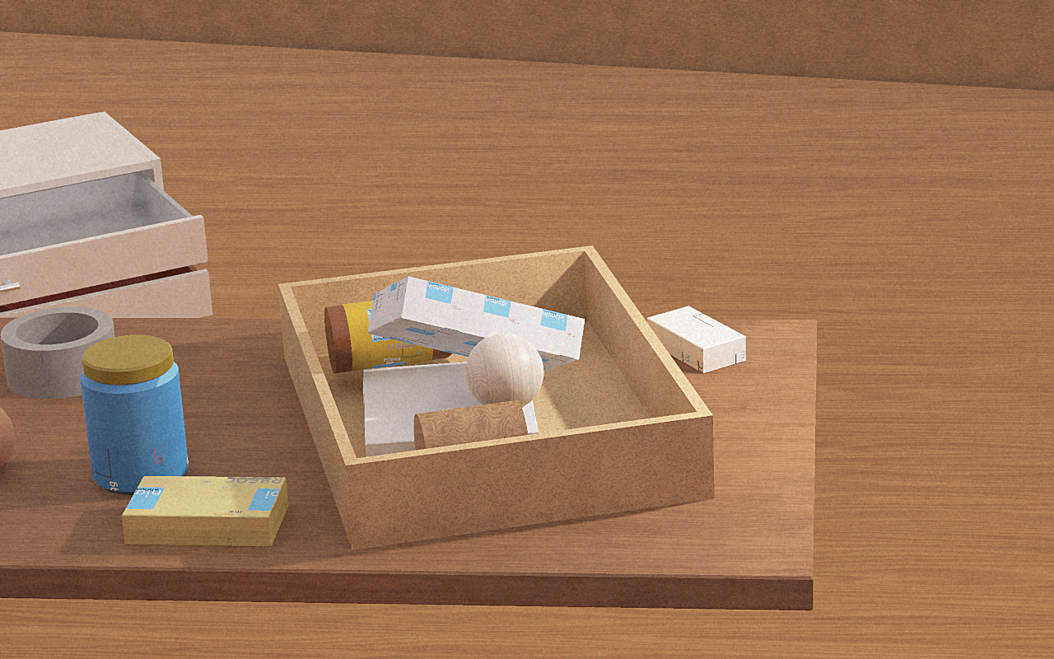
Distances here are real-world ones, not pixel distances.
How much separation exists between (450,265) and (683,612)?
1.28 metres

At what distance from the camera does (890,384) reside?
4229 millimetres

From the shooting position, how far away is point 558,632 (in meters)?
3.52

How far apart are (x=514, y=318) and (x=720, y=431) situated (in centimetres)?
20.3

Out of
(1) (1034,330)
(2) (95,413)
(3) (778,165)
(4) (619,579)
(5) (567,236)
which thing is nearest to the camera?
(4) (619,579)

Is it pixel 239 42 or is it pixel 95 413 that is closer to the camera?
pixel 95 413

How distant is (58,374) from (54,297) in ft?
5.49

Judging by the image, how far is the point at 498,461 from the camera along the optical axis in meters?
2.04

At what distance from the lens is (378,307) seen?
7.305ft

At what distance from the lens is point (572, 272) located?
95.55 inches

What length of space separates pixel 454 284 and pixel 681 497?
1.338 ft

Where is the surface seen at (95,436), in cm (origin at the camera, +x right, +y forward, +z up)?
(-35.9, 213.8, -8.9)

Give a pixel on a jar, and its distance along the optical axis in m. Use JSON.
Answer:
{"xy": [132, 412], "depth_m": 2.117}

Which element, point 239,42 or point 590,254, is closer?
point 590,254

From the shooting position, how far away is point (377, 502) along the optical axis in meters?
2.03

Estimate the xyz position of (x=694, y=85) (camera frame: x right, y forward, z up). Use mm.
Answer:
(376, 5760, 548)

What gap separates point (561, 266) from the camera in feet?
7.95

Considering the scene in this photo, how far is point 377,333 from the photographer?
2.23 m

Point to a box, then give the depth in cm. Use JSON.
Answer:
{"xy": [469, 320], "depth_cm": 218.6}
